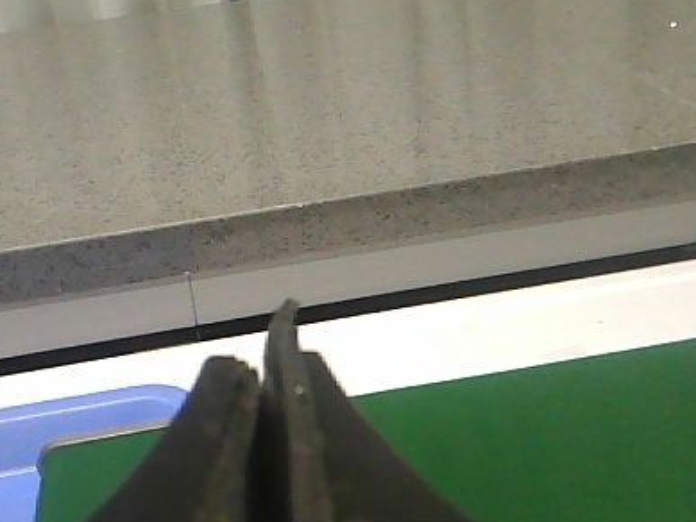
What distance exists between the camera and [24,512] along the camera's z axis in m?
0.480

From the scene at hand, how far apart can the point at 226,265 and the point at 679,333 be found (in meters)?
0.290

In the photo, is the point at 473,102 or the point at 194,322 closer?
the point at 194,322

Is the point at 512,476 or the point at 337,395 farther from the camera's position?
the point at 512,476

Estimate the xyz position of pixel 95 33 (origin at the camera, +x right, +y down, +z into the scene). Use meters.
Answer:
(-0.306, -0.277, 1.031)

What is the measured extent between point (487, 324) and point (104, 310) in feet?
0.848

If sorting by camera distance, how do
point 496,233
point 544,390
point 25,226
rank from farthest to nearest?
point 496,233 → point 25,226 → point 544,390

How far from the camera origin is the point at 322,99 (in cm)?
74.3

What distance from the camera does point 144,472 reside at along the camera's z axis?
84 mm

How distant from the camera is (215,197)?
1.939ft

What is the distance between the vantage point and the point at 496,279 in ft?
2.095

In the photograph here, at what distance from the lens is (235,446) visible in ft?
0.307

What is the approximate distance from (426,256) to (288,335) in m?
0.499

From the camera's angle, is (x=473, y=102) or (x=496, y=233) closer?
(x=496, y=233)

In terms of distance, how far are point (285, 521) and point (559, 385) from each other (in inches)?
14.26

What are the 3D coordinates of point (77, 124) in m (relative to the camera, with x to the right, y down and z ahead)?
(-0.237, -0.120, 0.747)

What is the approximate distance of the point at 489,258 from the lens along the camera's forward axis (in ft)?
2.058

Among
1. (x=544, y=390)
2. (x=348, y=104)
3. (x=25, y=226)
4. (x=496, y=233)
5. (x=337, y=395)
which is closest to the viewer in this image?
(x=337, y=395)

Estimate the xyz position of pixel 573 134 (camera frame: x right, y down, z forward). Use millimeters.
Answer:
(155, -88, 624)

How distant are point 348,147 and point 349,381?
180 millimetres

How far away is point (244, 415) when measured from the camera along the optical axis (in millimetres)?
102

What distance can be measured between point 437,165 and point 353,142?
78 millimetres

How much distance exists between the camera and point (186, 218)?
22.26 inches
